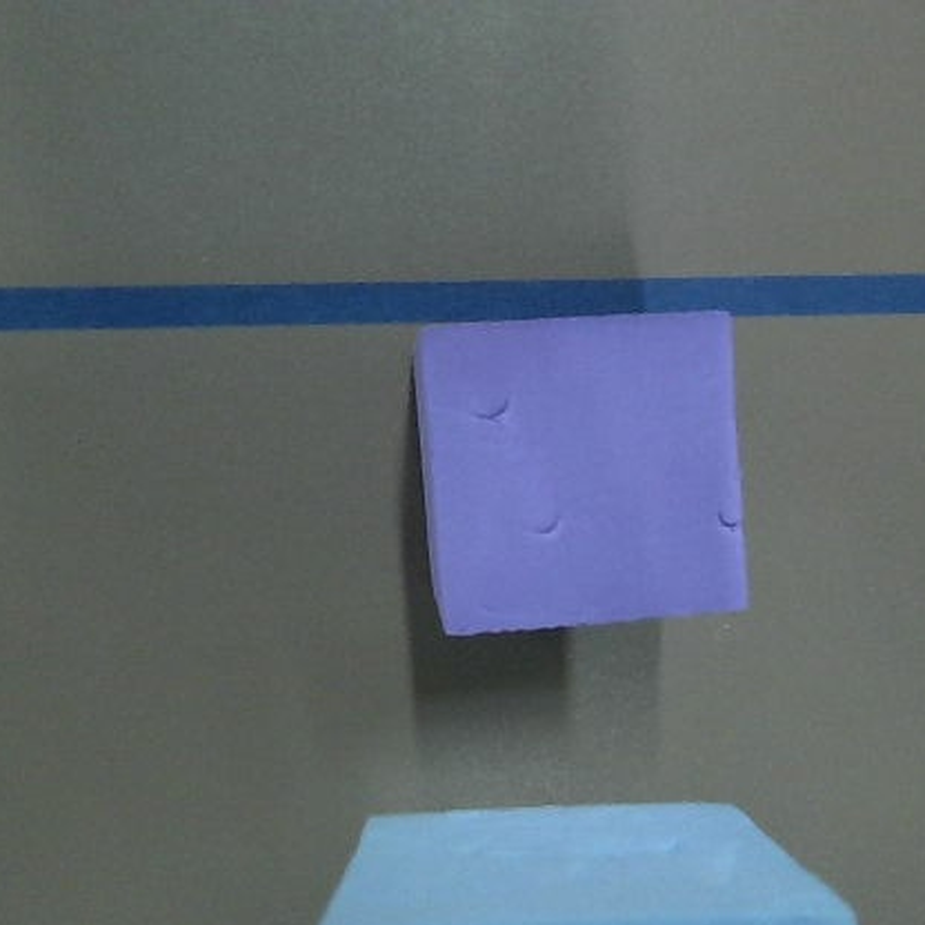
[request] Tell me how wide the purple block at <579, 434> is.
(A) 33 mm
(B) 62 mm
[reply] B
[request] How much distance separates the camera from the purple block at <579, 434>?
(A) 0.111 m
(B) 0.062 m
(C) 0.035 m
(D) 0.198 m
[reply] D
